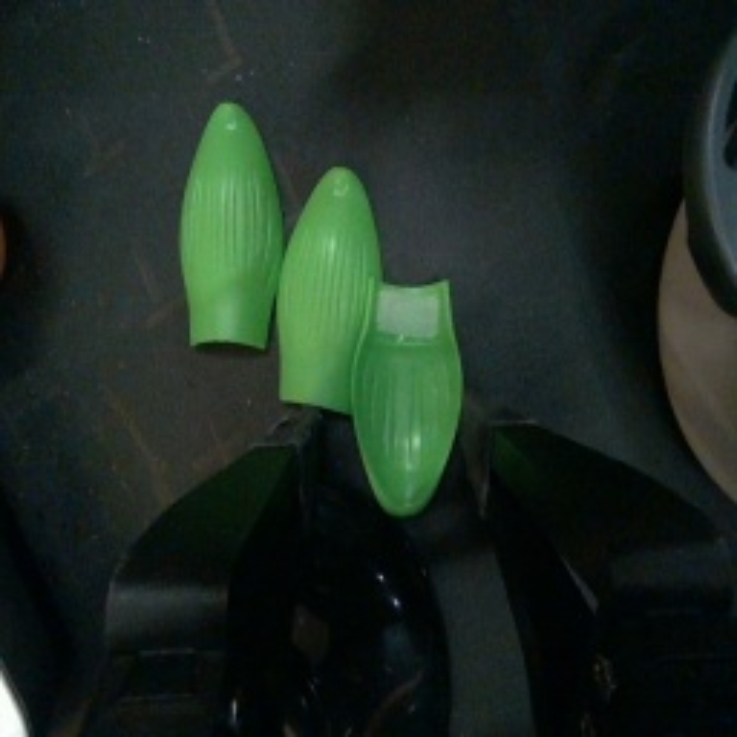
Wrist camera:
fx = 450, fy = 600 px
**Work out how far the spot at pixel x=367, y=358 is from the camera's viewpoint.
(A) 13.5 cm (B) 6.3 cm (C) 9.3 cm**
A

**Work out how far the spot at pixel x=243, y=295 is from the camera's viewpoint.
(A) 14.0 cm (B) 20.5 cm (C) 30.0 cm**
A

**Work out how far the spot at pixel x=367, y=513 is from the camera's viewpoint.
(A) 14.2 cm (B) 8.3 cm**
A

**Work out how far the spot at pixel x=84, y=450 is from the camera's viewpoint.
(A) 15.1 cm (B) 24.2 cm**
A

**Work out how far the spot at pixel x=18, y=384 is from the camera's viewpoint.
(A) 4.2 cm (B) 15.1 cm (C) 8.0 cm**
B

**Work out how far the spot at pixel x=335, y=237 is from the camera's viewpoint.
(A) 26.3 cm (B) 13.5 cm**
B

